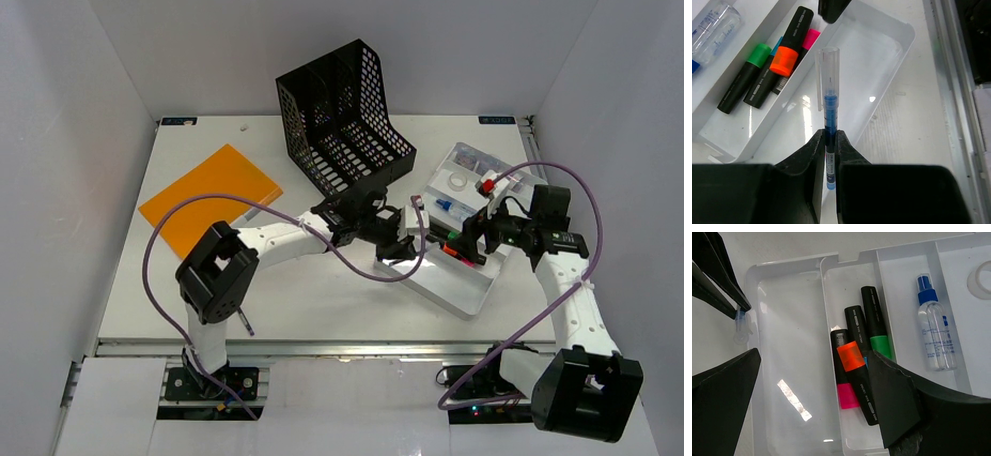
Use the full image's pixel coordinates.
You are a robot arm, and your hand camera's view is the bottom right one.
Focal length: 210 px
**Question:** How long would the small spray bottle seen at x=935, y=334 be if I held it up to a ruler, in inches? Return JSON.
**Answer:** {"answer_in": 5.0}

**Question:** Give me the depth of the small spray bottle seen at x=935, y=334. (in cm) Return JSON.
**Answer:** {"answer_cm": 26.1}

